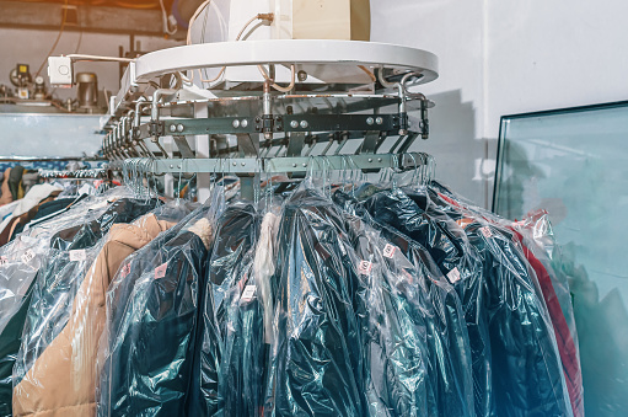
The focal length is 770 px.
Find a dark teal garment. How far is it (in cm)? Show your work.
Position in the image: (65, 279)
Opposite edges: (14, 378), (124, 198)
Apparent span = √((124 − 14)² + (378 − 198)²) = 211 px
Physical span ≈ 59.5 cm
Distance = focal length × physical span / apparent span = 770 × 59.5 / 211 = 217.1 cm
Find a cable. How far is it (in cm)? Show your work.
Position in the image: (100, 58)
Opposite edges: (65, 55), (134, 60)
Apparent span = √((134 − 65)² + (60 − 55)²) = 69 px
Physical span ≈ 26.2 cm
Distance = focal length × physical span / apparent span = 770 × 26.2 / 69 = 292.4 cm
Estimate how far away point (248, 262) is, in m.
2.084
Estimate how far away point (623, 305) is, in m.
2.471
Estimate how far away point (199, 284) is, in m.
2.074
